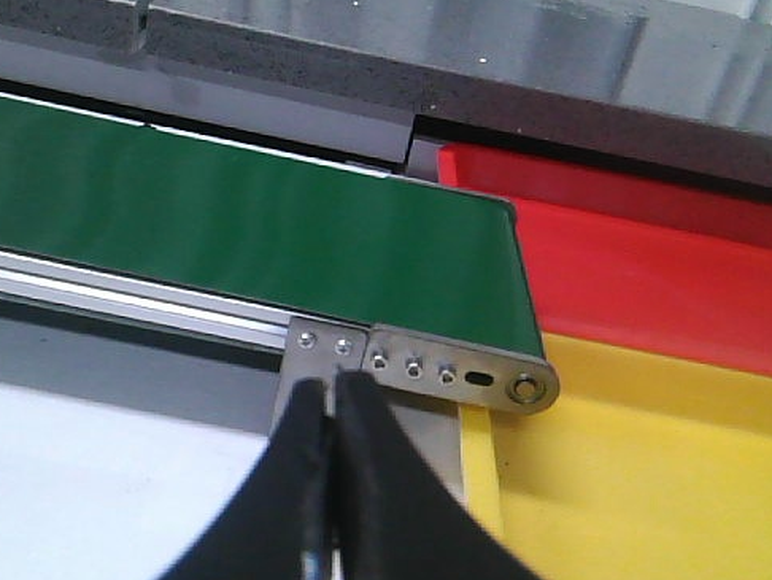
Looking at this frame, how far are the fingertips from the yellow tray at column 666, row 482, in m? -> Around 0.311 meters
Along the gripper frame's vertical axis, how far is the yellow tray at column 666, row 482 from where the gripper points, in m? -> Down 0.173 meters
